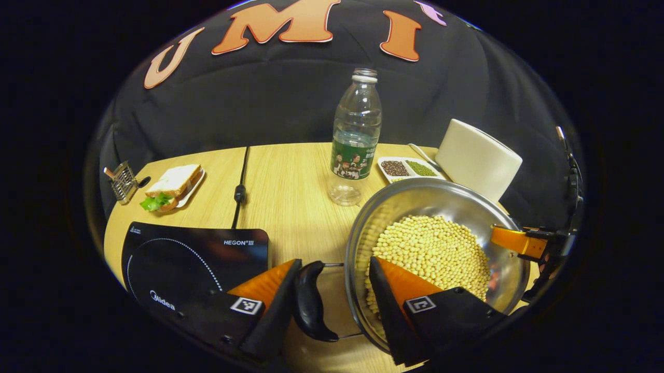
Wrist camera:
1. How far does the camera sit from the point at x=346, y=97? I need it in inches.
6.9 inches
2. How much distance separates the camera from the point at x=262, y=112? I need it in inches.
17.2 inches
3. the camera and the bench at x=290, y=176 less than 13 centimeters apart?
no
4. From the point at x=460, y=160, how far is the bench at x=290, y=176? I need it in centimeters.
38.8 centimeters
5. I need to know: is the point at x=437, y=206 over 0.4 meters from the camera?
no
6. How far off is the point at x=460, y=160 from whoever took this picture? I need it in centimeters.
29.9 centimeters
